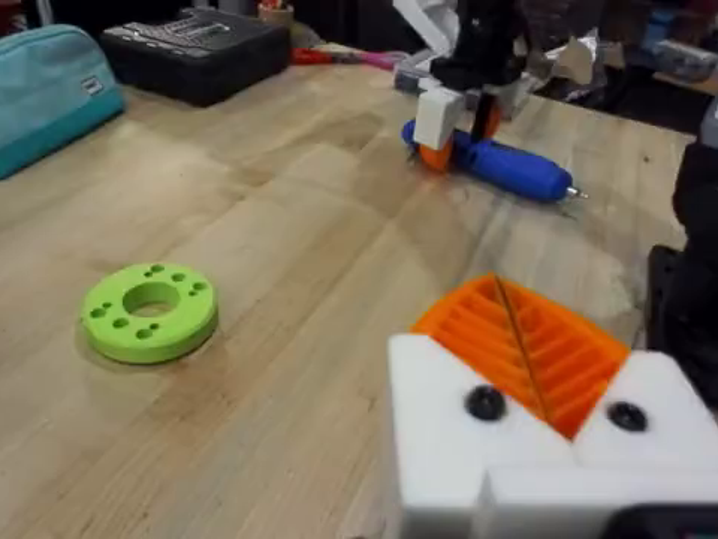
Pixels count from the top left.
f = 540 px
Work out how far the blue screwdriver seen at 506,163 is from the camera's viewpoint. Use cm. Return JSON. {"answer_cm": 59.3}
From the camera, how far is the teal pouch seen at 9,98? Use cm. Return JSON. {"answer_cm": 52.1}
Camera-to-point at 576,153 range? Use cm. Return JSON. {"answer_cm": 72.5}
In terms of distance to the camera, which is greater: the point at 617,283 or the point at 465,151? Return JSON. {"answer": "point at 465,151"}
